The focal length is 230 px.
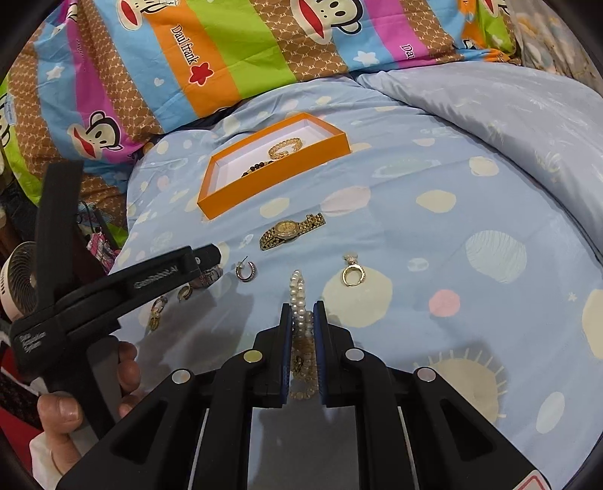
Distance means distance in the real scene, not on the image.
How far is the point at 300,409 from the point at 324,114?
47.9 cm

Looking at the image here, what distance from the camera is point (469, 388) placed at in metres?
0.081

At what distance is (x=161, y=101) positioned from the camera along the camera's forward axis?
47.2 cm

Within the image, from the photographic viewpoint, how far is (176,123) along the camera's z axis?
530 millimetres

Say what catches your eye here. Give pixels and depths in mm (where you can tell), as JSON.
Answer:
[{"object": "gold watch", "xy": [292, 231], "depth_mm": 205}, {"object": "striped pillow", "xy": [241, 53]}, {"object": "gold ring", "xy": [352, 273]}, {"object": "hoop earring", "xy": [247, 271]}, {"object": "pearl bracelet", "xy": [300, 298]}]

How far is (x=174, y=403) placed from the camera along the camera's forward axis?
52 mm

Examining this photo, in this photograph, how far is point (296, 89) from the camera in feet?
1.480

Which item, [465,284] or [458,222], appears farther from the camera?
[458,222]

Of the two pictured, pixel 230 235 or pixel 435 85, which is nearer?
pixel 230 235

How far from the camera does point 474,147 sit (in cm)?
19.9

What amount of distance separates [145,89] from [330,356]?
776mm

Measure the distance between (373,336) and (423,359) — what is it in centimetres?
3.3

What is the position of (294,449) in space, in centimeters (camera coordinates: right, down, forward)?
(-0.4, 10.7, 9.4)

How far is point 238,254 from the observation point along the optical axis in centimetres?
21.9

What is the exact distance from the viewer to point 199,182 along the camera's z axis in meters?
0.427

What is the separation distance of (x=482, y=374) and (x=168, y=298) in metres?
0.277

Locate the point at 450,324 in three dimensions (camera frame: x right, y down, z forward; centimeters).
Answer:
(8.3, 4.0, 10.8)

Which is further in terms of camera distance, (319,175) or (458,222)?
(319,175)
